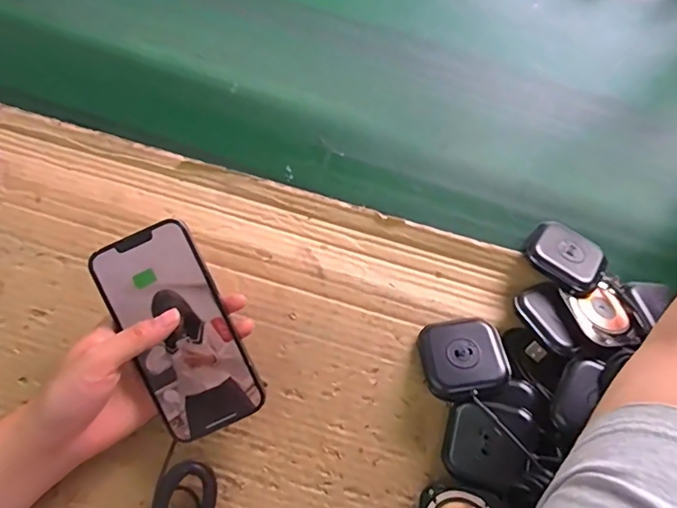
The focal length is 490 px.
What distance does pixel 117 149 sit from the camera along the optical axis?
419 millimetres

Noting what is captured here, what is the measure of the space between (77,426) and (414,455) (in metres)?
0.232

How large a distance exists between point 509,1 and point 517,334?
0.322 m

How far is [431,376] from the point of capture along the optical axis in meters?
0.353

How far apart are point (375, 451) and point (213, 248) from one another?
198 millimetres

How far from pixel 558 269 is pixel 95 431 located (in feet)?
1.157

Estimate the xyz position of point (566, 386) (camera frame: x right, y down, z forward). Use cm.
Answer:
(15.9, 9.2, 33.8)

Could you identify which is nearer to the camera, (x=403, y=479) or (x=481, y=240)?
(x=403, y=479)

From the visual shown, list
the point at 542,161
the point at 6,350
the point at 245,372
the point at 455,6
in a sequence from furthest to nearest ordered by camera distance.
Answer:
1. the point at 455,6
2. the point at 542,161
3. the point at 6,350
4. the point at 245,372

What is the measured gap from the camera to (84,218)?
0.396 metres

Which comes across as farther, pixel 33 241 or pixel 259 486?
pixel 33 241

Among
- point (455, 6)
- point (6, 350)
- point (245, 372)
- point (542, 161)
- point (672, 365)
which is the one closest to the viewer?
point (672, 365)

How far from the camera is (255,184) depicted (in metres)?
0.409

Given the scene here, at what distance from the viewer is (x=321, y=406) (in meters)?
0.364

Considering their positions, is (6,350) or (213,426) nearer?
(213,426)

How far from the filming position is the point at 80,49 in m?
0.449

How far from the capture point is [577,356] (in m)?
0.346

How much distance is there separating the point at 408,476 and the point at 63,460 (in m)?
0.236

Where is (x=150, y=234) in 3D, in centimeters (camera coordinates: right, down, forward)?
(-12.7, -1.3, 32.7)

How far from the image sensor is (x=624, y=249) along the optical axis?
1.316 ft

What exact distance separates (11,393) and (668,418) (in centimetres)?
42.7

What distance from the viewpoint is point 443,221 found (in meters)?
0.411

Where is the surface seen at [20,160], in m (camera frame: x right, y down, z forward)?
(-0.269, -0.079, 0.410)
